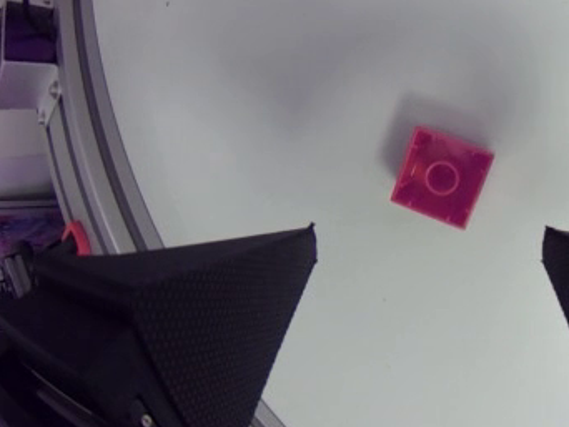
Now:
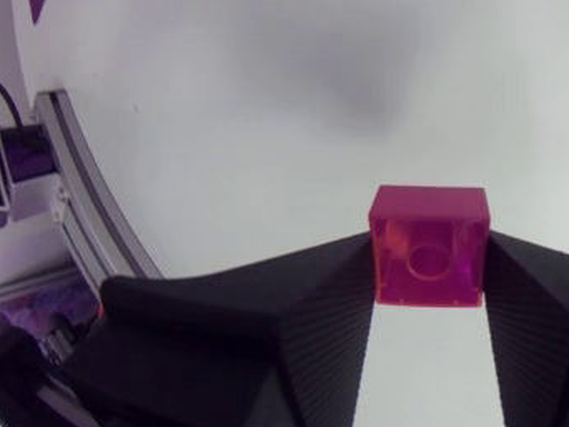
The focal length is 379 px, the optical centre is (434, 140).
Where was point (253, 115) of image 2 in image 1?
[319, 23]
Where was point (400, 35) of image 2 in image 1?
out of view
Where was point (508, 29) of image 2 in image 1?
out of view
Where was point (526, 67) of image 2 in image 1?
out of view
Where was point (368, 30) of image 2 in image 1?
out of view
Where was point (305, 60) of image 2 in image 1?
out of view
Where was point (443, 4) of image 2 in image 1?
out of view
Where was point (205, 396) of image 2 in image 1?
on the gripper
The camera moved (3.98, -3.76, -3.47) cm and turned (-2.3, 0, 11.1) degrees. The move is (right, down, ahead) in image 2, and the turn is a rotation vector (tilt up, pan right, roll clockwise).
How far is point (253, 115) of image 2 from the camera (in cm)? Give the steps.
Same point in image 1: (319, 23)
Lens distortion: too large to triangulate
Depth ≈ 20.5 cm
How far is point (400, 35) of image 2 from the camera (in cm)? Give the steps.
Same point in image 1: out of view, so can't triangulate
Depth ≈ 18.6 cm
